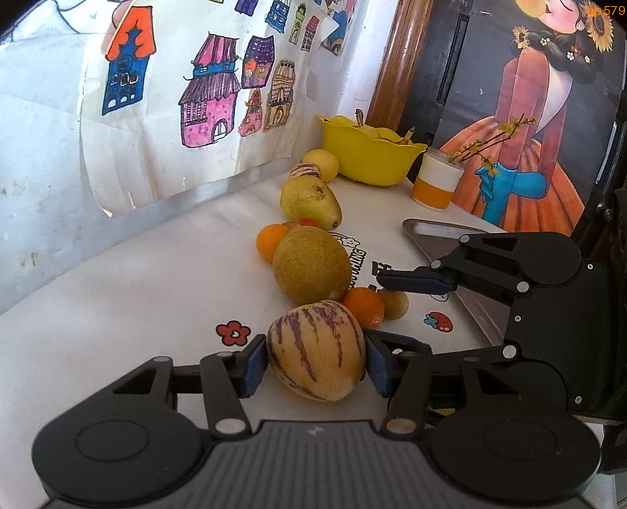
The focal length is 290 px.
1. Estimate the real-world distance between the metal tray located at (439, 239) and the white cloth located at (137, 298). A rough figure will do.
15in.
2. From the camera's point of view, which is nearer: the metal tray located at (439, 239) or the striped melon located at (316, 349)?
The striped melon.
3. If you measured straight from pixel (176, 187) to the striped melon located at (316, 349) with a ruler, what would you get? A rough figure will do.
7in.
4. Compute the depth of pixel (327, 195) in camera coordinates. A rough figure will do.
12in.
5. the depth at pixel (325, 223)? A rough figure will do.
12in.
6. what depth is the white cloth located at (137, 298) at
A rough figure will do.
6in.
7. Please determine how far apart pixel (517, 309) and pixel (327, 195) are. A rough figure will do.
9in.
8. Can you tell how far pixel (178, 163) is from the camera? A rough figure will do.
9in.
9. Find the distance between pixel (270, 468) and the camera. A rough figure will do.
2in.
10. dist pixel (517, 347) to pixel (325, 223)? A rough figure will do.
9in.
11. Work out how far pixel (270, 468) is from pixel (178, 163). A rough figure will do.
9in.
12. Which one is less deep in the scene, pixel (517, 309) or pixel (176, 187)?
Pixel (517, 309).
